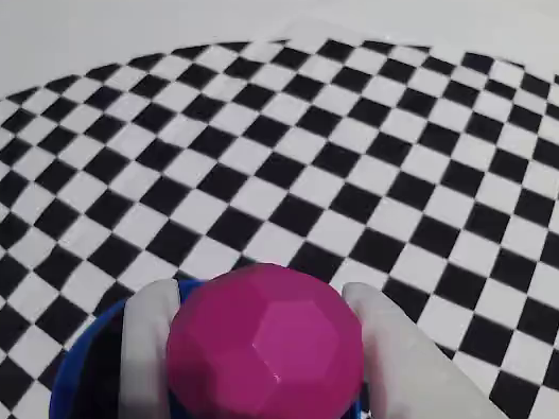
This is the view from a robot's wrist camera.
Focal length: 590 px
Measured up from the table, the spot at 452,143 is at 0 inches.
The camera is 8 inches above the table.
